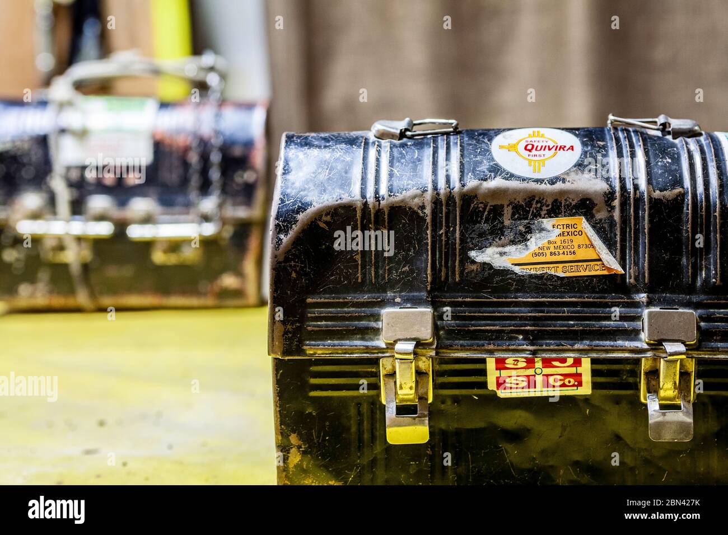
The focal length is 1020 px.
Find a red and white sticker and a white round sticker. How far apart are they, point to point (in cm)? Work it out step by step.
Red and white sticker: at (539, 376), depth ≈ 49.1 cm
White round sticker: at (536, 151), depth ≈ 50.3 cm
Gap across the image ≈ 11.0 cm
Depth gap = 50.3 − 49.1 = 1.2 cm
Straight-line distance = √(gap across the image² + depth gap²) = √(11.0² + 1.2²) = 11.1 cm
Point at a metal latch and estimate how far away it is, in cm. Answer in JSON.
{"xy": [407, 375], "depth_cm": 48.1}
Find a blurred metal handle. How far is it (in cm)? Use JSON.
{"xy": [138, 67], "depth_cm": 83.5}
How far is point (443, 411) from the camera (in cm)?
49.5
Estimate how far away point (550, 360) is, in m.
0.491
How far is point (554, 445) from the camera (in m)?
0.496
